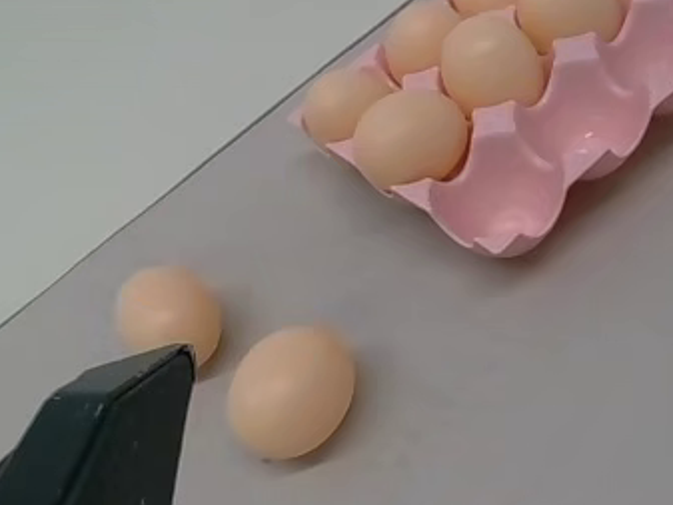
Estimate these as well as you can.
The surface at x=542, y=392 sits 10 inches from the camera.
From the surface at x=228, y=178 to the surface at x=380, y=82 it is 4 inches.
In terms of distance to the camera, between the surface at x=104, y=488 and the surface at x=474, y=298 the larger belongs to the surface at x=474, y=298.
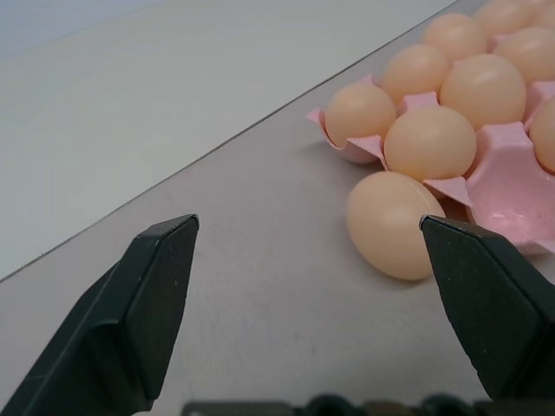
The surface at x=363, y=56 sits 12 inches from the camera.
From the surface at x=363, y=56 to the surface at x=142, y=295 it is 12 inches.
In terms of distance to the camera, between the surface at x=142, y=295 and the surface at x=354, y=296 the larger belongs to the surface at x=354, y=296.
